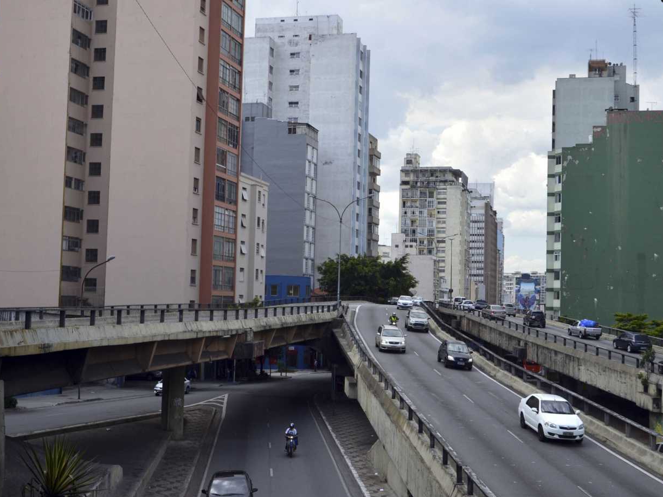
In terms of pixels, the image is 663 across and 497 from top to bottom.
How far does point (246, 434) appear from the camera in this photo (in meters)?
50.2

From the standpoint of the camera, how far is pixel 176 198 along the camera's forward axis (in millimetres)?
69985

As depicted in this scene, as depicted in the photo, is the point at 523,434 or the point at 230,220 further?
the point at 230,220

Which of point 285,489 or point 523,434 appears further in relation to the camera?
point 285,489

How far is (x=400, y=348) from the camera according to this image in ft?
173

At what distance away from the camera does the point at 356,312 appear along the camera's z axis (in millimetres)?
79000

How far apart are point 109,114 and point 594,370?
49.0 m

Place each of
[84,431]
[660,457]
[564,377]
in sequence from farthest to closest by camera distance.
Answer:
[564,377], [84,431], [660,457]

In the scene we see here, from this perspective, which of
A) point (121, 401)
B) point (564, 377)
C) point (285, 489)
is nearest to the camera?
point (285, 489)

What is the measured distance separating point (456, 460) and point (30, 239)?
57.0 meters

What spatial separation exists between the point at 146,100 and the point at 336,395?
105ft

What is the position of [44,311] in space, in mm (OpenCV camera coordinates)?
(-10515, 2334, 28341)

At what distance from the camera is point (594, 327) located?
66727 mm

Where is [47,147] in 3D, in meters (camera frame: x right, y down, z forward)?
(-25.37, -9.09, 69.15)

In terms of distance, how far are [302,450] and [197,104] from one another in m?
37.9

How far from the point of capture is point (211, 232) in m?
73.4

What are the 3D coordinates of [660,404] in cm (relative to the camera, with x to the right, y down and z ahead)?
(1789, 851, 3965)

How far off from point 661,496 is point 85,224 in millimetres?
61021

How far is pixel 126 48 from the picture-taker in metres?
70.2

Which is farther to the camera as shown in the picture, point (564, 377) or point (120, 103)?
point (120, 103)

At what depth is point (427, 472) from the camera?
79.4 ft

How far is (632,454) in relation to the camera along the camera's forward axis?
25.4 m

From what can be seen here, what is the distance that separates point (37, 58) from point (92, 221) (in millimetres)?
15370
